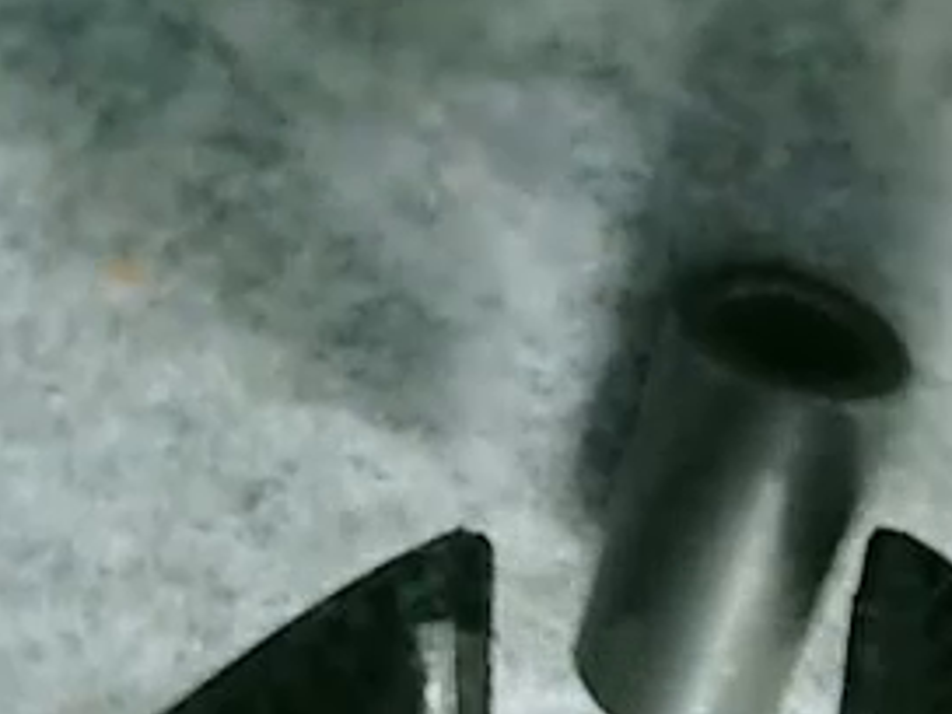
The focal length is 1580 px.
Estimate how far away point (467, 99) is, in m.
0.113
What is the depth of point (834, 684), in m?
0.135
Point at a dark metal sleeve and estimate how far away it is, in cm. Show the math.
Pixel: (729, 502)
Edges: (622, 463), (836, 548)
Apparent size = √((836 − 622)² + (548 − 463)²) = 230 px
Real size ≈ 1.6 cm
Depth = focal length × real size ÷ apparent size = 1580 × 1.6 ÷ 230 = 11.0 cm
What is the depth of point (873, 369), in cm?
11.1
